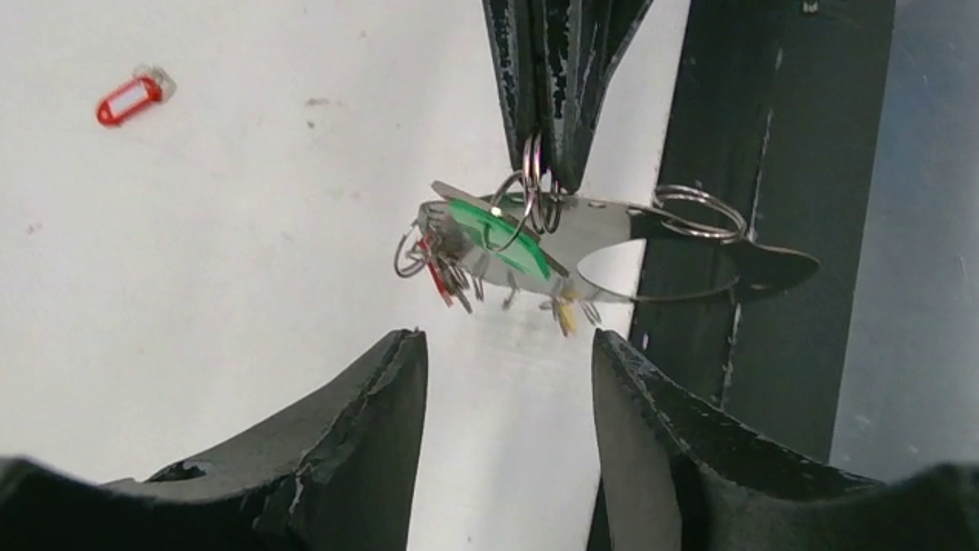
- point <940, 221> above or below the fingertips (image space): above
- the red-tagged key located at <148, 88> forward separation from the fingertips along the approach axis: 304 millimetres
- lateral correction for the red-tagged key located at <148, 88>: 252 millimetres left
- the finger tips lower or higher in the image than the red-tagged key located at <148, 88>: lower
